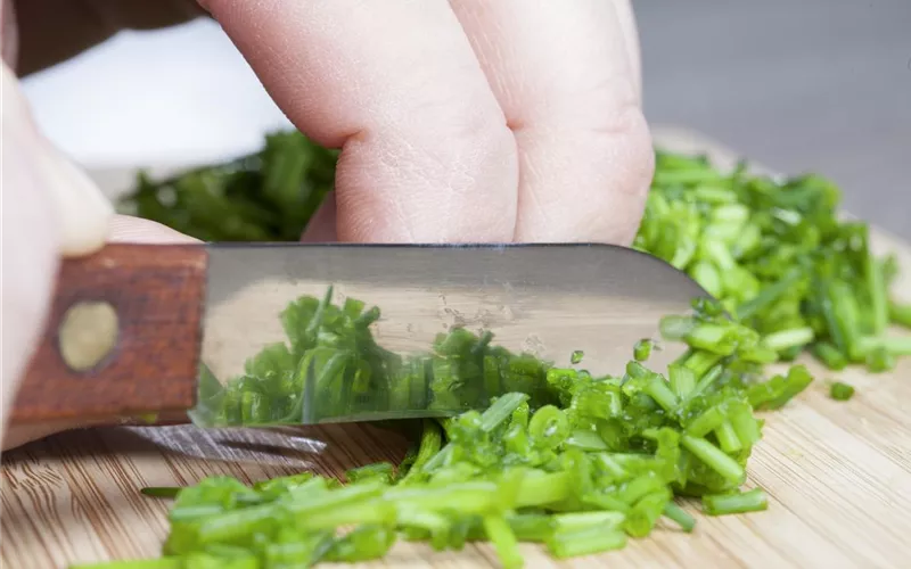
Q1. How wide should I open the fingers to get around the knife handle near [120, 337]? Tell me briefly.
A1. Close to 2.4 centimetres.

Q2. Could you tell me how long the chive piece near [585, 542] is in the real world? Tell me briefly.
A2. Maybe 1.1 centimetres.

Q3. What's the 3D distance the knife near [245, 295] to the knife handle near [120, 337]? Tell me briefly.
A3. About 1.9 centimetres.

Q4. Can you estimate how wide the chive piece near [585, 542] actually is? Tell me briefly.
A4. 0.3 centimetres wide.

Q5. How wide is the knife, so I know how far to open the claw? Answer in a sentence.
A5. I'd say 2.4 centimetres.

Q6. Along the viewing direction, how far away is the knife handle near [120, 337]? Answer in a sentence.
A6. The camera is 21.3 centimetres from the knife handle near [120, 337].

